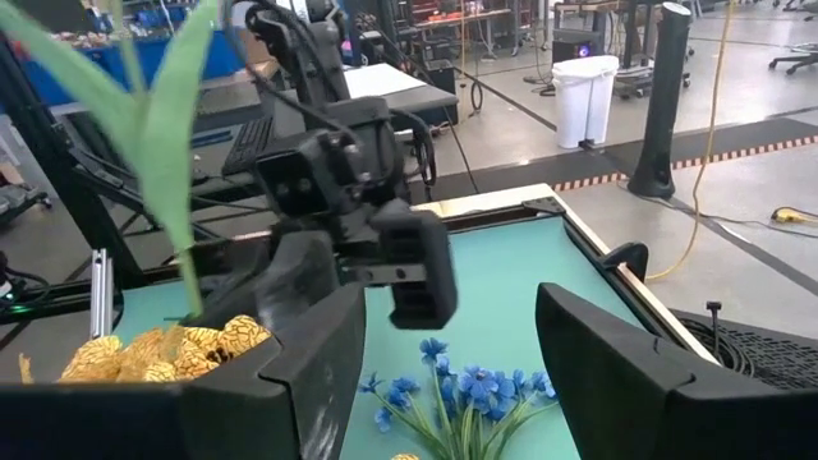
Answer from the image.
Question: The gripper should point straight at the leaf at pixel column 83, row 78. How far must it move in each in-plane direction?
a: 138 millimeters right, 56 millimeters down b: 138 millimeters right, 56 millimeters up c: 138 millimeters left, 56 millimeters down d: 138 millimeters left, 56 millimeters up
Answer: d

Question: Teleop check — nudging the hand 100 millimeters forward, would it still be short of the leaf at pixel column 83, row 78?
a: Yes b: No
Answer: b

